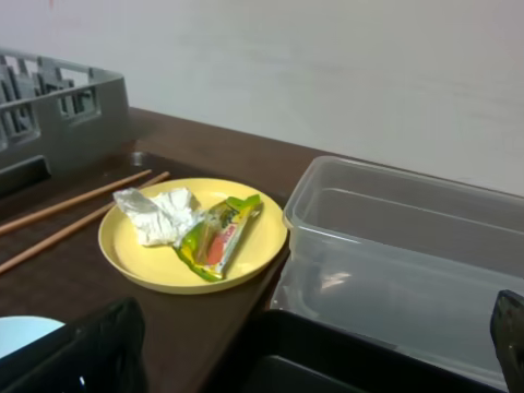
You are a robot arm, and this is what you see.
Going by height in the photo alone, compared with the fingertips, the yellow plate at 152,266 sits higher.
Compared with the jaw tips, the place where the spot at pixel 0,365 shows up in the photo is lower.
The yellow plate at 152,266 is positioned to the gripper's left.
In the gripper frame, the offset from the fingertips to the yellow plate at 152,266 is 14.9 cm left, 12.7 cm down and 20.0 cm forward.
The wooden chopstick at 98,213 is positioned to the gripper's left.
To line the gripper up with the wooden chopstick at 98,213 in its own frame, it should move 23.5 cm left and 10.9 cm down.
